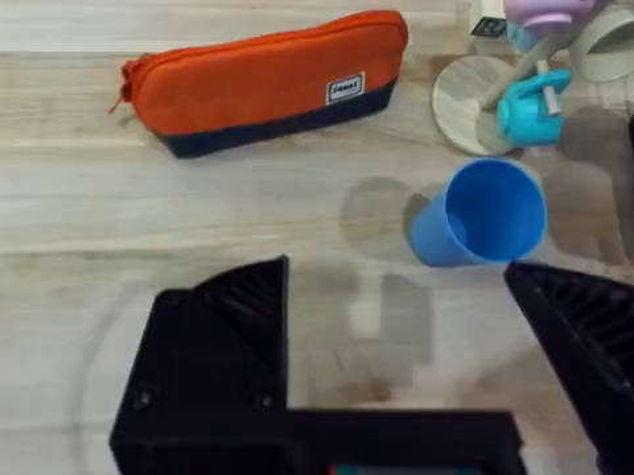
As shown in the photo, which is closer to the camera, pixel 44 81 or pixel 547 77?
pixel 547 77

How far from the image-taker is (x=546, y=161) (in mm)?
477

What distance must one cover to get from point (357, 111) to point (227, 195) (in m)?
0.141

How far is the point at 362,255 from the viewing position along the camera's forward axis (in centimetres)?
43.1

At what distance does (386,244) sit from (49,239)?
292 millimetres

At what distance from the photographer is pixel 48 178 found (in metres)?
0.407

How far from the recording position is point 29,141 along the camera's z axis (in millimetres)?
412

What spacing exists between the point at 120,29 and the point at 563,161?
441 mm

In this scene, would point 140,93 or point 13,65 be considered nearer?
point 140,93

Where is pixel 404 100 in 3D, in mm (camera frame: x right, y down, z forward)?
(84, -131, 469)

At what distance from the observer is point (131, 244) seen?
0.405 m

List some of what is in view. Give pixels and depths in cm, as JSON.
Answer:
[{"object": "small wooden mug stand", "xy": [473, 106], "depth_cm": 46.8}, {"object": "pencil case", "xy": [270, 79], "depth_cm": 36.9}, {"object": "bright blue cup", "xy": [478, 214], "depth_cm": 41.7}]

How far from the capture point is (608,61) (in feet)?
1.254

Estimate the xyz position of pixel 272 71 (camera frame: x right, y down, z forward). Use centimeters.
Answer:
(-3.4, -12.5, 36.4)

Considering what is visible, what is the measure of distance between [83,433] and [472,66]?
1.560ft

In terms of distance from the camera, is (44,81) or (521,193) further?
(44,81)

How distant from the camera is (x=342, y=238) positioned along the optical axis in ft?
1.417

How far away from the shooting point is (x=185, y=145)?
1.326 ft
